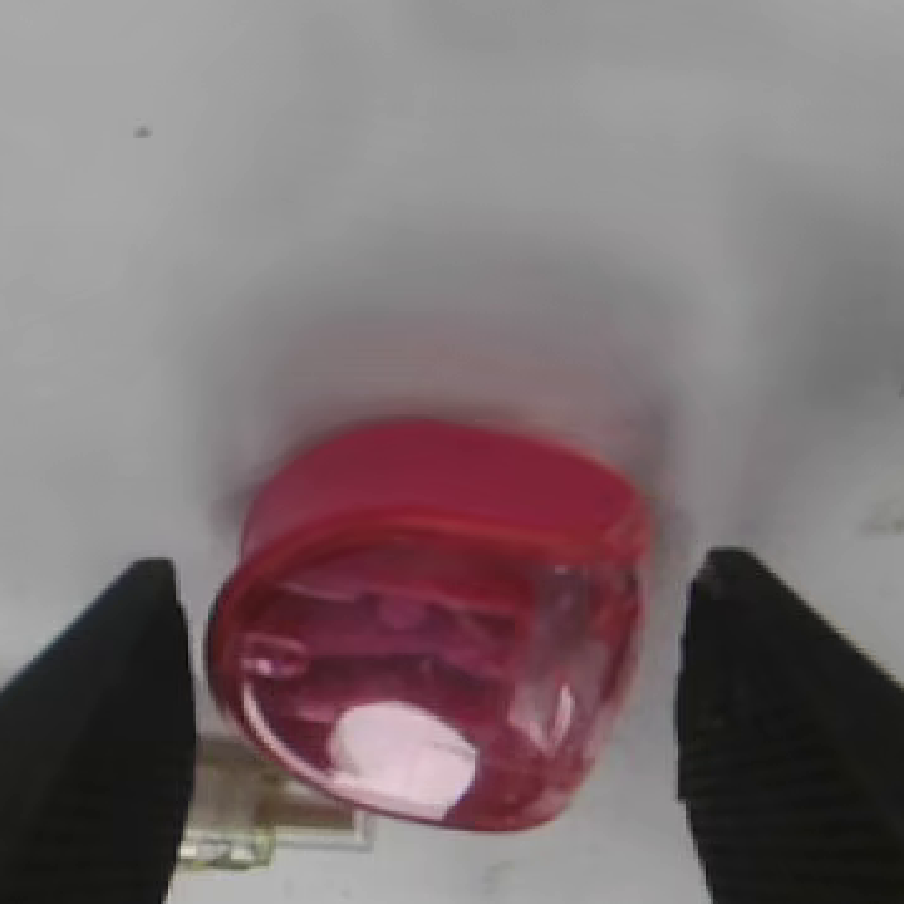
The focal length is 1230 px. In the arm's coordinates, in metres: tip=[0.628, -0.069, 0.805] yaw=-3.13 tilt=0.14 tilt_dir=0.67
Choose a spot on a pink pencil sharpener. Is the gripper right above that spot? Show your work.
Pink pencil sharpener: pixel (430, 629)
Going straight down, the gripper lands at: (428, 590)
Gap right in the image: about 0.001 m
Gap up in the image: about 0.000 m
Image right, in the arm's axes = (cos(yaw), sin(yaw)) = (cos(-3.13), sin(-3.13)) = (-1.000, -0.012)
Image up, in the arm's axes = (-sin(yaw), cos(yaw)) = (0.012, -1.000)
Move = gap right * image right + gap up * image up = 0.001 * (-1.000, -0.012) + 0.000 * (0.012, -1.000) = (-0.001, 0.000) m
Goal = tip + move = (0.628, -0.069) + (-0.001, 0.000) = (0.627, -0.069) m
Distance to move = sqrt((-0.001)^2 + 0.000^2) = 0.001 m
Lined up (within 0.02 m)? 0.001 < 0.02, so yes
